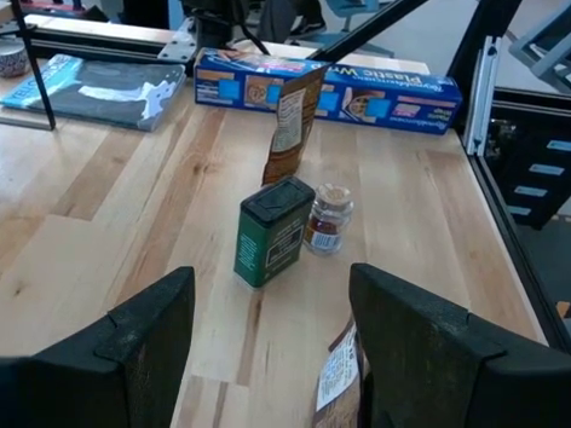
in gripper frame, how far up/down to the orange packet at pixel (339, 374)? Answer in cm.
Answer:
down: 9.6 centimeters
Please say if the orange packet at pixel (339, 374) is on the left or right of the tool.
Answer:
right
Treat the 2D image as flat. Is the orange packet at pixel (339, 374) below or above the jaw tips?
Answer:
below
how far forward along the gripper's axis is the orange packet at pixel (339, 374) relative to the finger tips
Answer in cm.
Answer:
7.0 centimeters
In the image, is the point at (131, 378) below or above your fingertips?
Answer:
below
